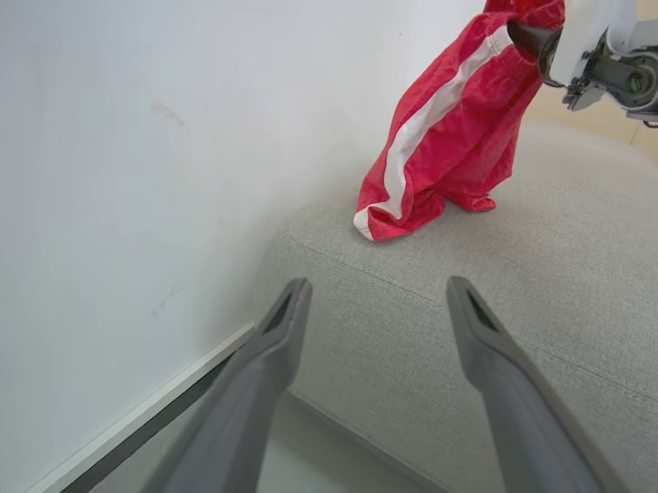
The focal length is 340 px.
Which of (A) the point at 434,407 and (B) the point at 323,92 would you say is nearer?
(A) the point at 434,407

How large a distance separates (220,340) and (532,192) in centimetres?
54.3

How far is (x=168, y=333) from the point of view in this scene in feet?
1.614

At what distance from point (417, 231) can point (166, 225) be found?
0.305 metres

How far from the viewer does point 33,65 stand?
0.292 metres

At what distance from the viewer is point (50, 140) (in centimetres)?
31.8

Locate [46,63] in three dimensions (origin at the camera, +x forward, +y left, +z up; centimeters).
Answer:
(29.8, 23.2, 15.1)

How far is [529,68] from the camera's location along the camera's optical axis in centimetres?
29.0

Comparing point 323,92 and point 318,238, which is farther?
point 323,92

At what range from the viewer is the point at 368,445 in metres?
0.425

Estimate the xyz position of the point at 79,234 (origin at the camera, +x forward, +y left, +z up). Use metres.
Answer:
(0.362, 0.249, 0.012)

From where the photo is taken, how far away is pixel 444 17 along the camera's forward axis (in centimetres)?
83.3

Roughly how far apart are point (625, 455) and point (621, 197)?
0.371 meters

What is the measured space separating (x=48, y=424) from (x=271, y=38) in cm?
54.3

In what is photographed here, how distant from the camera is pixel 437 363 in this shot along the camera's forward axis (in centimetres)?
30.0

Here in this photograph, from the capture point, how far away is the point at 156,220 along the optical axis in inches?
16.68

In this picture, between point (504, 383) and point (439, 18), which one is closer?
point (504, 383)
